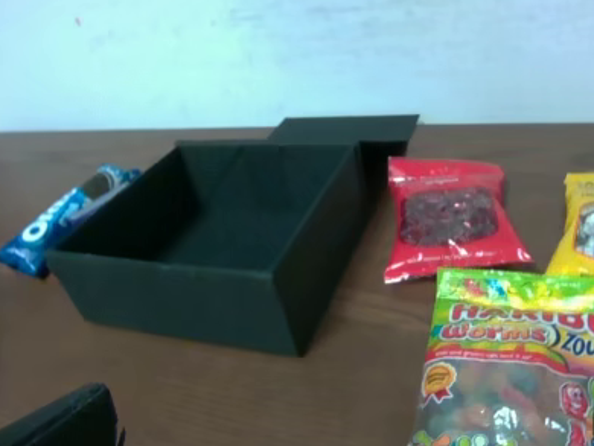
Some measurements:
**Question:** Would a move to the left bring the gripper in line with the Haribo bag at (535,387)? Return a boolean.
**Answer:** false

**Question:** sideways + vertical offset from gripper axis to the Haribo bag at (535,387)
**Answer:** 10.5cm to the right and 12.0cm down

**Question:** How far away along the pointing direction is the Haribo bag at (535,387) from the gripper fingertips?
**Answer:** 14.7cm

